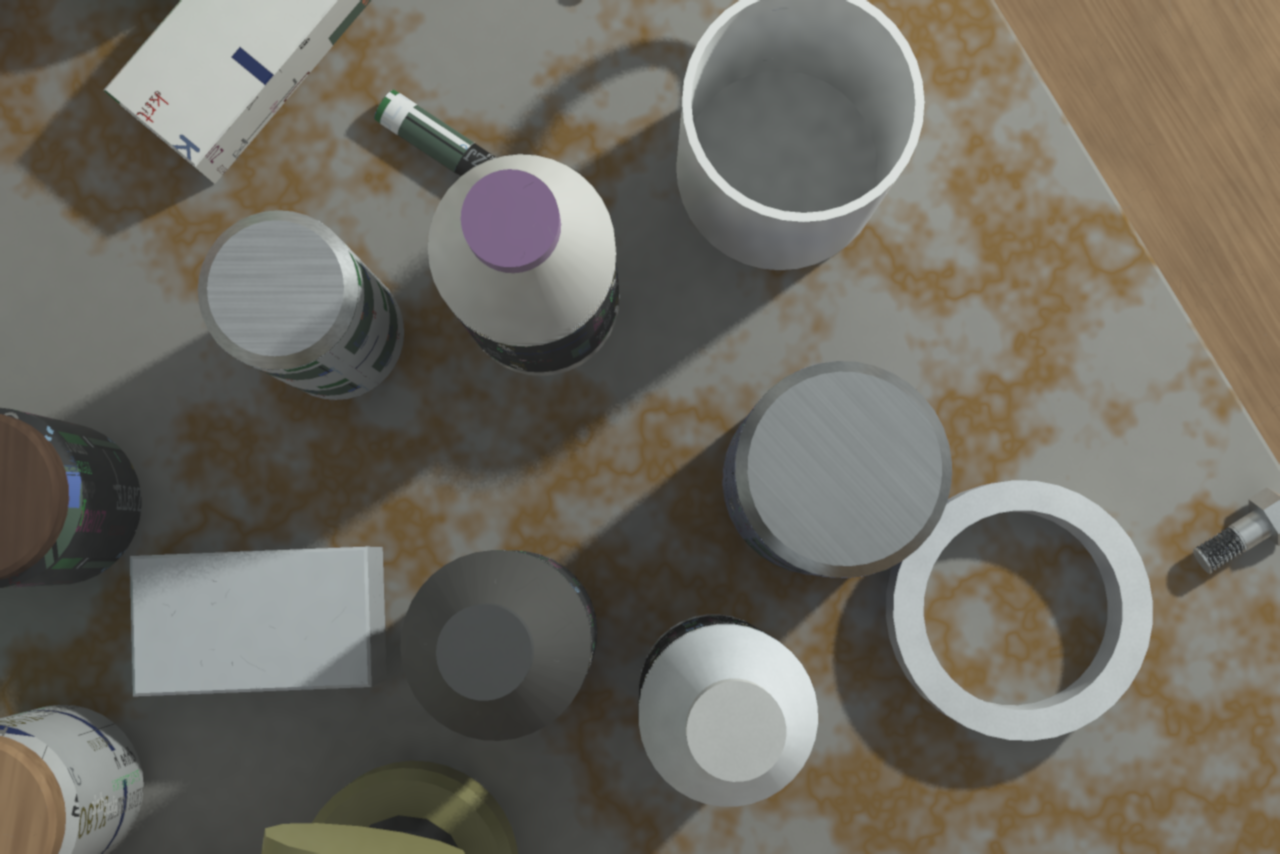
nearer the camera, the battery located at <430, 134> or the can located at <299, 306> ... the can
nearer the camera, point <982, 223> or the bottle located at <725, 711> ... the bottle located at <725, 711>
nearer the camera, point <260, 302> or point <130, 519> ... point <260, 302>
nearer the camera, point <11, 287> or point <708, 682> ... point <708, 682>
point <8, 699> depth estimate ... 76.7 cm
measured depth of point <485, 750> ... 76.5 cm
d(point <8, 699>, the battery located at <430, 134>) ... 27.7 cm
